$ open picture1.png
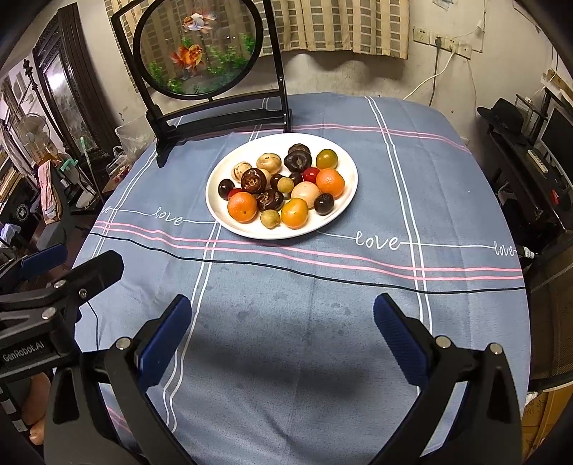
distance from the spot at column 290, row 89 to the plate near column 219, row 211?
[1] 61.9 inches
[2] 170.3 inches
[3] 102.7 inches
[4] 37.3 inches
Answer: 4
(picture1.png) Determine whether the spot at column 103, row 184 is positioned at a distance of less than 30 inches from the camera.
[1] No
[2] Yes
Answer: 1
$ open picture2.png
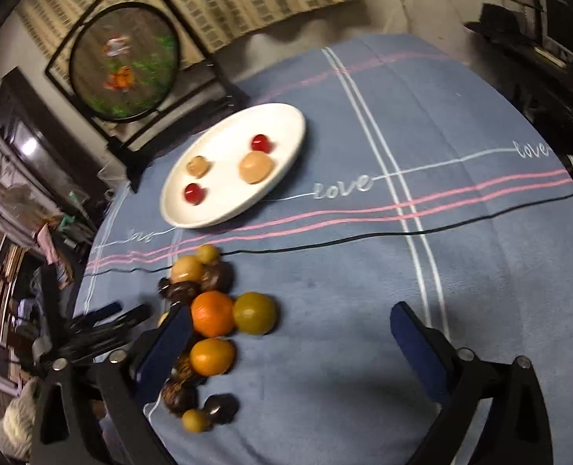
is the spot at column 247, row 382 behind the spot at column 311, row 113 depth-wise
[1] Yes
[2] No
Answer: 2
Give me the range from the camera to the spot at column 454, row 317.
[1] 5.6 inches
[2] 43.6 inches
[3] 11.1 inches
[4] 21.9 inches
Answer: 1
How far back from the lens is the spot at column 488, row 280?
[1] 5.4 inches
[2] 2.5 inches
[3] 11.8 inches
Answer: 1
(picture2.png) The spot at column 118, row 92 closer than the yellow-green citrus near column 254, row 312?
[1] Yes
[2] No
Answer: 2
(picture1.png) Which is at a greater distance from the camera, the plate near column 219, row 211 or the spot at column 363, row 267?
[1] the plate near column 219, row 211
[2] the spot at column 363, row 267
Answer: 1
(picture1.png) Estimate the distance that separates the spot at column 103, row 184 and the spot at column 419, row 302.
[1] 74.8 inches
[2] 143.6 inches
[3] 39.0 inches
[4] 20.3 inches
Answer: 1
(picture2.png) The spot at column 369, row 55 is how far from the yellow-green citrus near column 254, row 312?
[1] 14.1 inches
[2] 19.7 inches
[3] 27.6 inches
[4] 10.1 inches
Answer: 2
